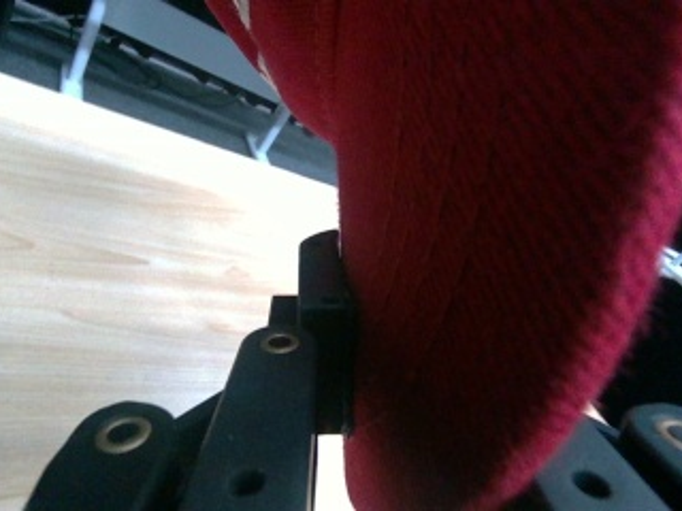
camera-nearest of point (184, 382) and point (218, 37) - Point (184, 382)
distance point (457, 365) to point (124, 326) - 25.5 centimetres
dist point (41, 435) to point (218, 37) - 157.4 centimetres
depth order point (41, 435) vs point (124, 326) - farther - Point (124, 326)
